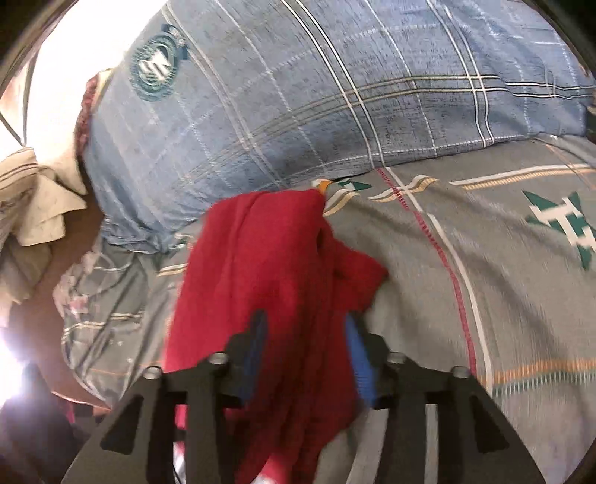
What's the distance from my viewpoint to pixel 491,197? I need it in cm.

Estimated at 14.8 cm.

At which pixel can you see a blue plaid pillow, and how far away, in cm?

298,111, 24.9 cm

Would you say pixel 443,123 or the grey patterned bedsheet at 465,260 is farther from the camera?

Pixel 443,123 lies farther out.

